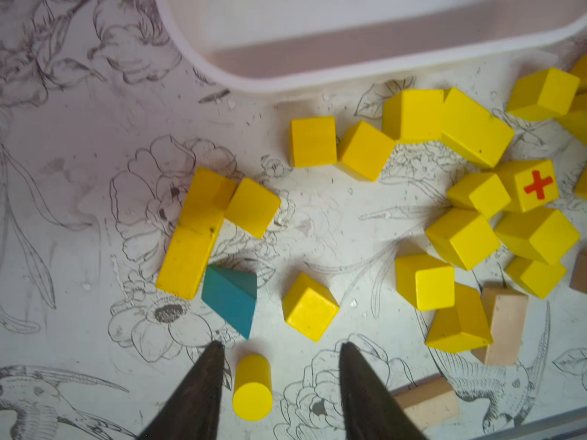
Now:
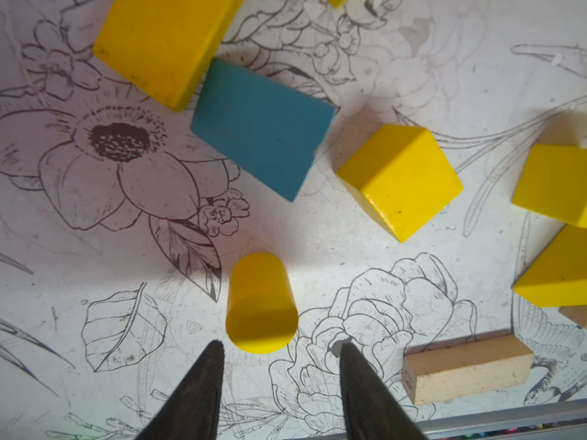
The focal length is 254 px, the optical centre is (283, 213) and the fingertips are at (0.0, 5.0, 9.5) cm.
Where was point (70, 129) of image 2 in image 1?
[145, 312]
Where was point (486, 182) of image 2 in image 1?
[375, 284]
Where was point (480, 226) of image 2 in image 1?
[383, 309]
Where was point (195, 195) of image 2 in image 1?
[208, 331]
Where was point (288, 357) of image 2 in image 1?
[284, 420]
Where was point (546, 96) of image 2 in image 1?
[390, 233]
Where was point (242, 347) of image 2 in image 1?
[246, 417]
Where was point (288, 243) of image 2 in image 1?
[265, 345]
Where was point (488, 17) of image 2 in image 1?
[339, 209]
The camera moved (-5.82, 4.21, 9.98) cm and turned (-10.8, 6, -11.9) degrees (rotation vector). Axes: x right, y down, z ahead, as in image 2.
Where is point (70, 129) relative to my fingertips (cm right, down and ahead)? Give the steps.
Match in image 1: (145, 312)
Lens distortion: small, but non-square pixels can throw off triangulation
Depth ≈ 10.1 cm
Right of the camera ≈ -8.5 cm
Down from the camera ≈ -3.1 cm
Offset = (right, down, depth) - fingertips = (-8.5, -3.1, 10.1) - (0.0, 5.0, 9.5) = (-8.5, -8.1, 0.6) cm
Between the fingers? no
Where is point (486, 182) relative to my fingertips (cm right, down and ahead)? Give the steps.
Match in image 1: (375, 284)
Lens distortion: small
With the camera's turn undone = (375, 284) rotated by (10.8, -6, 11.9) degrees = (333, 247)
Parallax in x = 333 - 486 = -153 px
Pixels from centre = 333 - 283 = 50 px
Depth = (focal length * move right - pixels from centre * move ahead) / parallax = (254 * (-5.82) - 50 * 9.98) / (-153) = (-1478.28 - 499) / (-153) = -1977.28 / (-153) = 12.9 cm
Right of the camera = (x - centre x) * depth / focal length = (486 - 283) * 12.9 / 254 = 10.3 cm
Down from the camera = (y - centre y) * depth / focal length = (182 - 213) * 12.9 / 254 = -1.6 cm
Offset = (right, down, depth) - fingertips = (10.3, -1.6, 12.9) - (0.0, 5.0, 9.5) = (10.3, -6.6, 3.4) cm
Between the fingers? no
